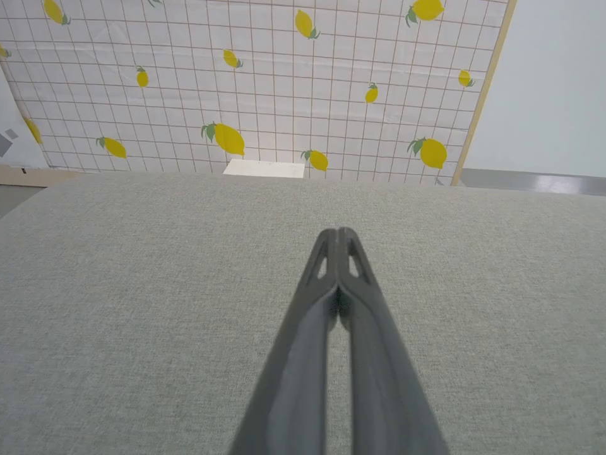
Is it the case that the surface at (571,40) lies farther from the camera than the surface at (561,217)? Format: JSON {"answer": true}
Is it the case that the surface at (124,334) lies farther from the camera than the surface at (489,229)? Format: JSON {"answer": false}
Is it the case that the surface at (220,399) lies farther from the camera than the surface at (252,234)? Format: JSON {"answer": false}
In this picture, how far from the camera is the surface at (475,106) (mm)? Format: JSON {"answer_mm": 774}
